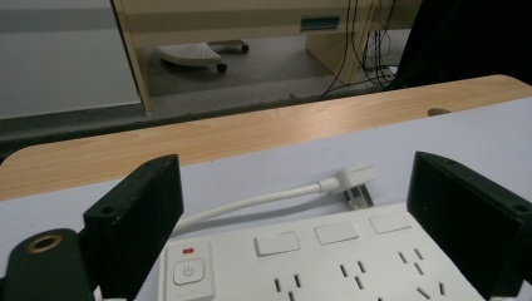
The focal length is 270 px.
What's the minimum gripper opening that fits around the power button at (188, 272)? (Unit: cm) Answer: 1.2 cm.
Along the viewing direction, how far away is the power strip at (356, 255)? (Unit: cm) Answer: 18.3 cm.
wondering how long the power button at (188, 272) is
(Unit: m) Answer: 0.018 m.
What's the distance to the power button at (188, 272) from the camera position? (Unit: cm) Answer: 16.5 cm.
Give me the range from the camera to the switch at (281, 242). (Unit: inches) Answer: 7.3 in.
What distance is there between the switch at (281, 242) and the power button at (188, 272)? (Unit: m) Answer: 0.062 m.
